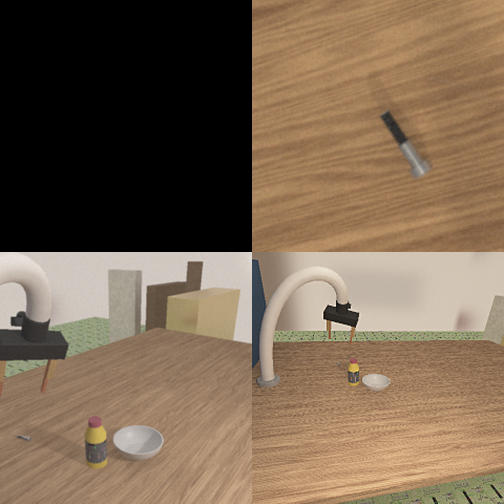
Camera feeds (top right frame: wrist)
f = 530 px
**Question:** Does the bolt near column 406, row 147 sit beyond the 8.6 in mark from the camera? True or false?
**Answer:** True.

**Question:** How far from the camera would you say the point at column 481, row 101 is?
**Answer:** ~11.1 in.

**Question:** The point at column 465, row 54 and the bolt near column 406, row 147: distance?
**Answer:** ~2.3 in.

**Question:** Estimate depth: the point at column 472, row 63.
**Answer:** ~11.1 in.

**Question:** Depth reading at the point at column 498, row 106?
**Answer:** ~11.1 in.

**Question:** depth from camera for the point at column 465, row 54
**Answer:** ~11.1 in.

